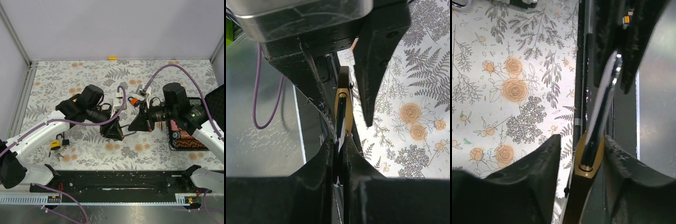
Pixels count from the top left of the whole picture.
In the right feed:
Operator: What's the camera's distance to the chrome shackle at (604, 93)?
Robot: 3.4 in
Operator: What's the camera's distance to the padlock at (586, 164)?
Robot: 3.9 in
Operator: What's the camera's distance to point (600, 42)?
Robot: 3.1 in
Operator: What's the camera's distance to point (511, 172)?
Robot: 3.1 in
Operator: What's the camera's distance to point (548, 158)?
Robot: 3.9 in
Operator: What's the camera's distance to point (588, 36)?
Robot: 16.2 in
